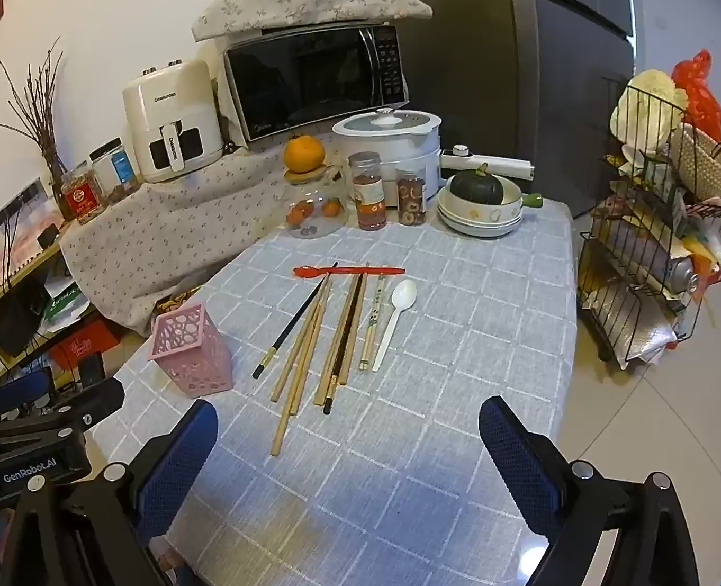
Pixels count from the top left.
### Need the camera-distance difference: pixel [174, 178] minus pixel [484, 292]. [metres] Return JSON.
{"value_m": 0.211}

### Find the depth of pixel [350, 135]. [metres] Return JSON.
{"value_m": 0.588}

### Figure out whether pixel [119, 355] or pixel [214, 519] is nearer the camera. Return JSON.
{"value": "pixel [214, 519]"}

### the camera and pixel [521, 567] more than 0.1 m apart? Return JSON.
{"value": true}

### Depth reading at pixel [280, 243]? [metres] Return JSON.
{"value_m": 0.648}

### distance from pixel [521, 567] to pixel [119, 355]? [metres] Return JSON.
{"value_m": 1.130}

